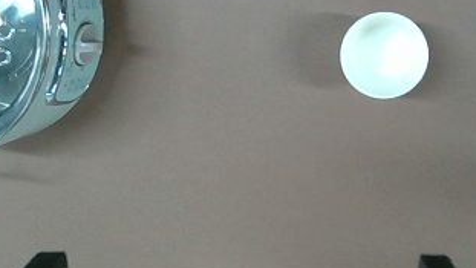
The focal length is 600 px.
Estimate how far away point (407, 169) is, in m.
0.618
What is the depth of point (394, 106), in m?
0.612
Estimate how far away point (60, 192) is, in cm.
66.0
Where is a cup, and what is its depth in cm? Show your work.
Location: (383, 55)
Edges: (340, 55), (429, 55)
Apparent span = 429 − 340 = 89 px
Physical span ≈ 7.8 cm
Distance = focal length × physical span / apparent span = 600 × 7.8 / 89 = 52.6 cm
